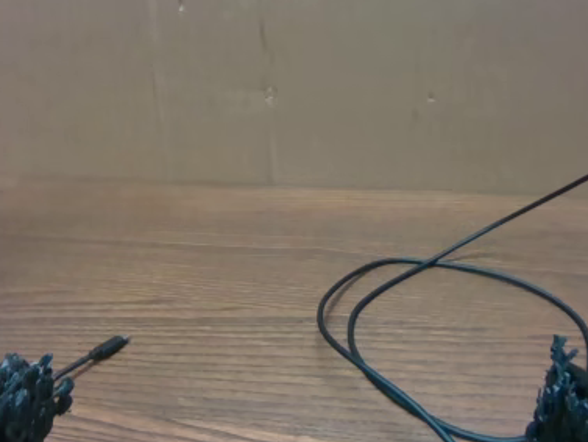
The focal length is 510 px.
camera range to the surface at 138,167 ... 69.8cm
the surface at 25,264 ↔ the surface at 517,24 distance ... 57.1cm
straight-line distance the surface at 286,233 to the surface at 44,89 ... 40.3cm
